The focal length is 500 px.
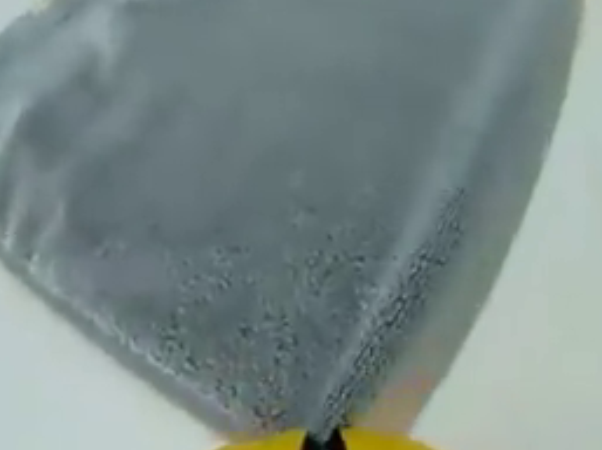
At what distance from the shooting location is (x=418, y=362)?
5.52 inches

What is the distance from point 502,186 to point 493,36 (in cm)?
8.9

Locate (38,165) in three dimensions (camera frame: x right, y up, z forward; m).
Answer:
(-0.123, 0.026, 0.207)

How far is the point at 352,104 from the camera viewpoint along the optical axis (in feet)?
0.645

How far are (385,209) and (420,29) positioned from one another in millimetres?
106

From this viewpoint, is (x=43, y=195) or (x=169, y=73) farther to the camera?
(x=169, y=73)

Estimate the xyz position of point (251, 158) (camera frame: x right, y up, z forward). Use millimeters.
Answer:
(-19, 25, 188)

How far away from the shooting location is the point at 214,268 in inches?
6.48

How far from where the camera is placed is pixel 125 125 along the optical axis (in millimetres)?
210

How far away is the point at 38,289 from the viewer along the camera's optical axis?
17.5 cm

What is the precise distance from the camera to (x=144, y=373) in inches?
5.94

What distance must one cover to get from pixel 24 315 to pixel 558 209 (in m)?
0.205

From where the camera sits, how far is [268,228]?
0.558ft

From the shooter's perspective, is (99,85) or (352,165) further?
(99,85)

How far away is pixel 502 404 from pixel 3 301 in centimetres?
18.8

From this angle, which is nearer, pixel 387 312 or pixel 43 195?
pixel 387 312

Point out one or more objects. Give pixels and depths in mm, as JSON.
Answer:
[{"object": "towel", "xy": [244, 125], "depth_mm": 198}]

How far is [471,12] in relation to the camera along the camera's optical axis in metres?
0.223
